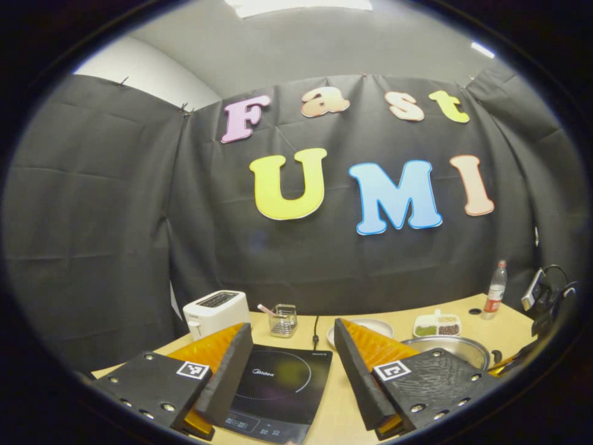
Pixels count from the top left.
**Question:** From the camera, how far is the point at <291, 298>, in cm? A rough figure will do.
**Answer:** 80 centimetres

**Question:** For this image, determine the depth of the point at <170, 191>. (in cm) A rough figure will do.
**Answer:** 97 centimetres

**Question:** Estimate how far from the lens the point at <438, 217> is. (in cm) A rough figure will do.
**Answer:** 67 centimetres

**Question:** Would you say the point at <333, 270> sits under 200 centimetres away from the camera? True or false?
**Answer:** true

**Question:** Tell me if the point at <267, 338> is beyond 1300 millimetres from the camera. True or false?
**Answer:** false

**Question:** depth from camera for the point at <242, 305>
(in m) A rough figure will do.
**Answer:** 0.62 metres

